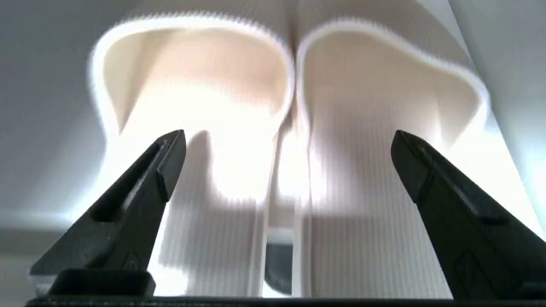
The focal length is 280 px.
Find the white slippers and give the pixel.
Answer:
[341, 141]

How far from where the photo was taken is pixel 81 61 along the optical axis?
7.72 inches
